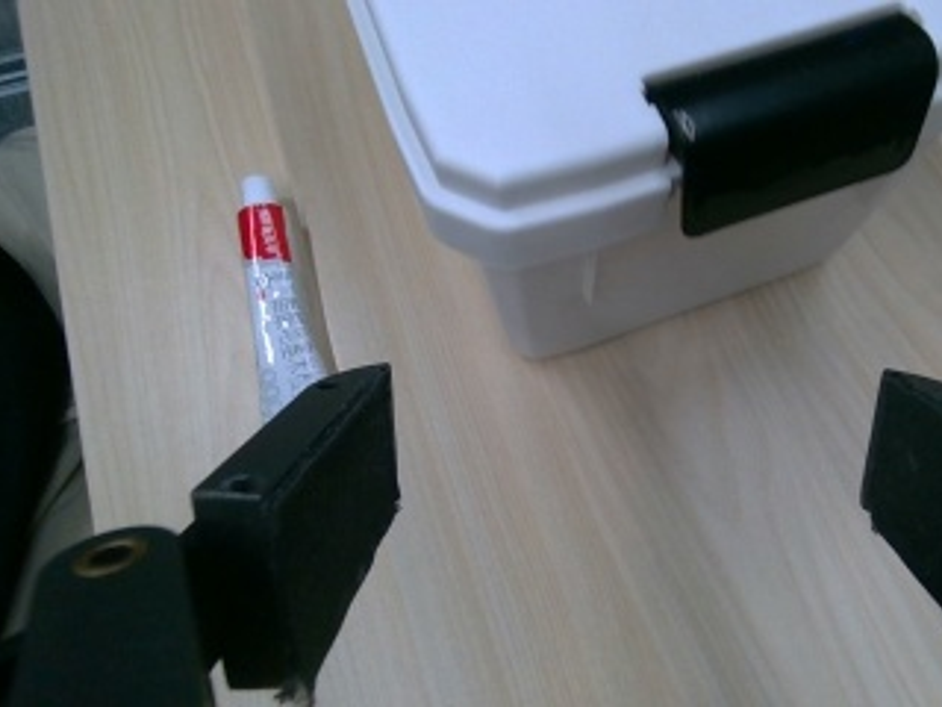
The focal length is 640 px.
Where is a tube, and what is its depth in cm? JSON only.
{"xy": [289, 357], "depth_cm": 26.0}
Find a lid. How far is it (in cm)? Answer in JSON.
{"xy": [531, 134], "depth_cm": 14.0}
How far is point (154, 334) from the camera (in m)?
0.278
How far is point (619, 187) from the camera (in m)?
0.146
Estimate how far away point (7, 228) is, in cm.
38.8
